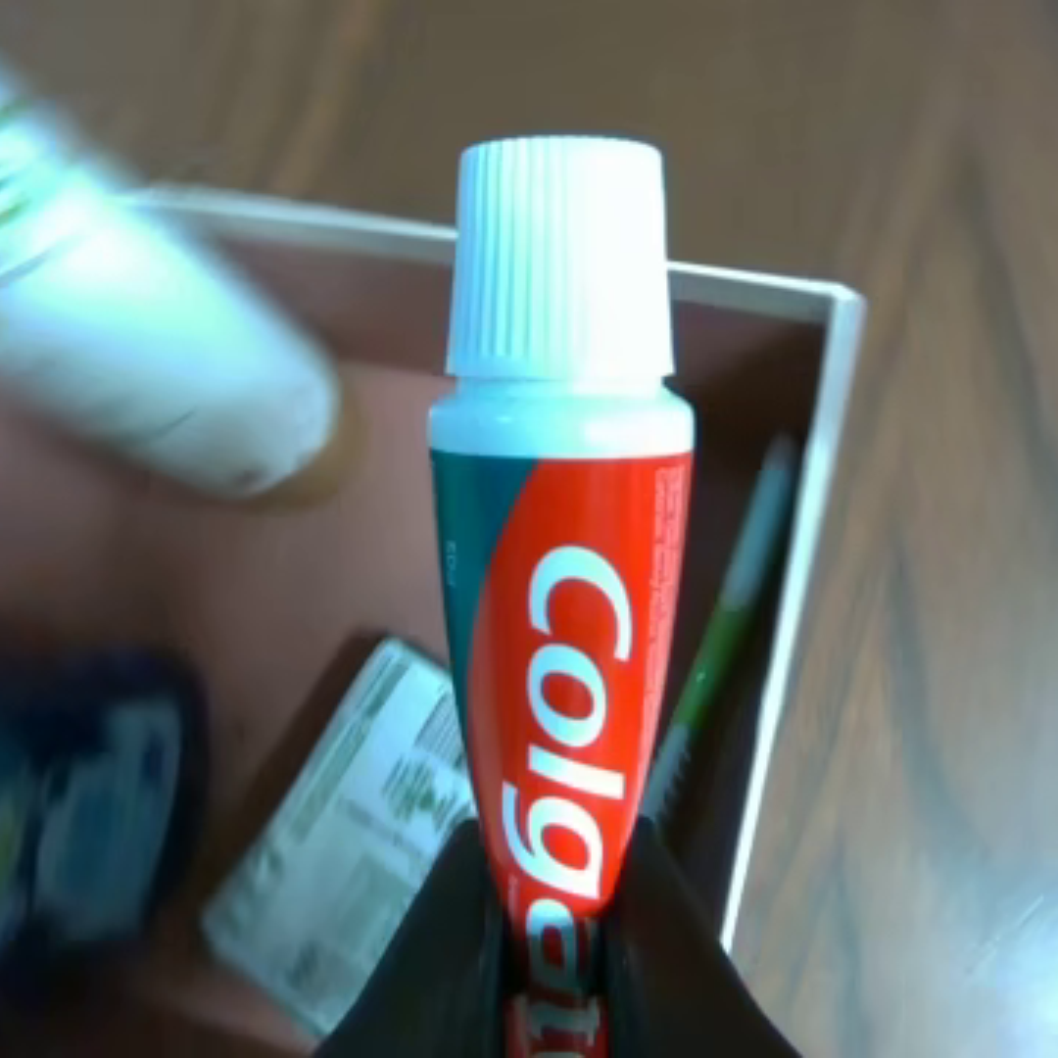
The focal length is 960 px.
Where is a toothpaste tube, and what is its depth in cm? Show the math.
Location: (562, 430)
Endpoints: (445, 596), (674, 596)
Span in the image = 674 - 445 = 229 px
True span ≈ 1.7 cm
Distance = focal length * true span / span in the image = 960 * 1.7 / 229 = 7.1 cm
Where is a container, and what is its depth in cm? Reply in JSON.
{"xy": [301, 583], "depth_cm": 27.4}
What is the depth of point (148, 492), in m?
0.288
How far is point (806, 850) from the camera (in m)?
0.235
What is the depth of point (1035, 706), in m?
0.232
